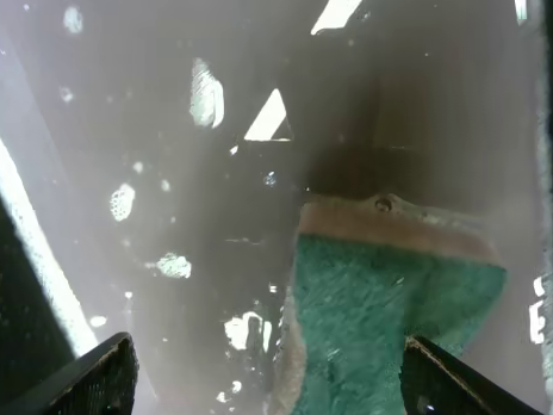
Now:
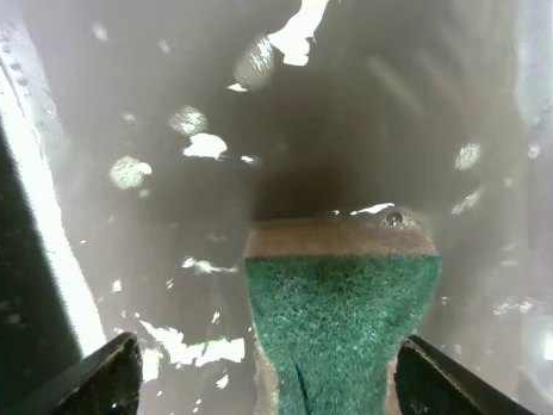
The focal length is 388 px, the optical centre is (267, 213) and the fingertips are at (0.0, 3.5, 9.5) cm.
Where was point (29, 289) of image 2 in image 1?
[10, 289]
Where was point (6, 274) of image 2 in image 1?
out of view
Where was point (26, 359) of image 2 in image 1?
[12, 351]
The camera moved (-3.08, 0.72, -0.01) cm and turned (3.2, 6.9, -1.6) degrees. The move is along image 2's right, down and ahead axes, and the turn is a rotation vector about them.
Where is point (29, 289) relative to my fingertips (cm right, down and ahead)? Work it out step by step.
In image 1: (10, 289)
Lens distortion: small
Without the rotation = (10, 289) rotated by (-3.2, -6.9, 1.6) degrees = (-70, 312)
Parallax in x = -70 - 29 = -99 px
Pixels from centre = -70 - 267 = -337 px
Depth = (focal length × move right - pixels from centre × move ahead) / parallax = (388 × (-3.08) - (-337) × (-0.01)) / (-99) = (-1195.04 - 3.37) / (-99) = -1198.41 / (-99) = 12.1 cm
Right of the camera = (x - centre x) × depth / focal length = (29 - 267) × 12.1 / 388 = -7.4 cm
Down from the camera = (y - centre y) × depth / focal length = (289 - 213) × 12.1 / 388 = 2.4 cm
From the fingertips = (right, down, depth) - fingertips = (-7.4, 2.4, 12.1) - (0.0, 3.5, 9.5) = (-7.4, -1.1, 2.6) cm
Would the fingertips close on that exact spot? no
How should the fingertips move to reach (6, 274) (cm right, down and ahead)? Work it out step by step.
In image 1: out of view, so can't triangulate
Depth ≈ 11.3 cm
Right of the camera = (x - centre x) × depth / focal length = (6 - 267) × 11.3 / 388 = -7.6 cm
Down from the camera = (y - centre y) × depth / focal length = (274 - 213) × 11.3 / 388 = 1.8 cm
From the fingertips = (right, down, depth) - fingertips = (-7.6, 1.8, 11.3) - (0.0, 3.5, 9.5) = (-7.6, -1.7, 1.8) cm
Would the fingertips close on that exact spot? no
